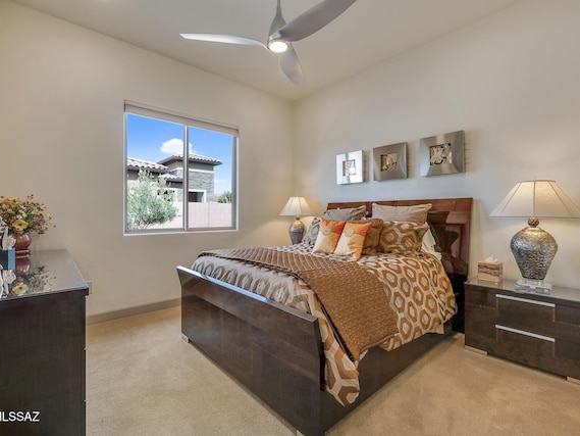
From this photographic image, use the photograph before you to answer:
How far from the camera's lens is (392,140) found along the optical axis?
3.45 m

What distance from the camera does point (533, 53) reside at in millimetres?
2524

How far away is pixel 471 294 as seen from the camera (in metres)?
2.43

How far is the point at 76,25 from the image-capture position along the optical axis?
2707mm

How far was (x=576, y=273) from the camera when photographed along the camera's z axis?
234 centimetres

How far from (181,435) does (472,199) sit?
118 inches

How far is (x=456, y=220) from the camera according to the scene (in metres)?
2.88

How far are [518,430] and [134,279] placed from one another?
3319 mm

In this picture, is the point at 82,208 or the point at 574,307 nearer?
the point at 574,307

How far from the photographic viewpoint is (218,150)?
393cm

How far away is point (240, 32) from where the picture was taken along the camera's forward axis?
9.42 ft

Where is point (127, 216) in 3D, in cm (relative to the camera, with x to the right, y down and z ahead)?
(-183, -1, 314)

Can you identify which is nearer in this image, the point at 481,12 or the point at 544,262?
the point at 544,262

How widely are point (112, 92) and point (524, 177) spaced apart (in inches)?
158

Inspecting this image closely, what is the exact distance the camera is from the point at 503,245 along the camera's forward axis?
2.68 meters

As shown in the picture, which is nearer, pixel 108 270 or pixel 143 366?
pixel 143 366

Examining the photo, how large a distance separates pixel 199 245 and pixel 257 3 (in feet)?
8.65

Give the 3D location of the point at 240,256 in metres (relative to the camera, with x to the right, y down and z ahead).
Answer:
(-0.41, 0.31, 2.28)

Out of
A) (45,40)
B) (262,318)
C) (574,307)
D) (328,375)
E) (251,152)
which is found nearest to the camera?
(328,375)

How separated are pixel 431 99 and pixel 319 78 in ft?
4.90

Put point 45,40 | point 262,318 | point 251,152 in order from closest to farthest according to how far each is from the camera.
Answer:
point 262,318, point 45,40, point 251,152

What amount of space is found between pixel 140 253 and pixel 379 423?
277cm

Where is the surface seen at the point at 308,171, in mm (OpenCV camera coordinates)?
(273, -728, 4463)
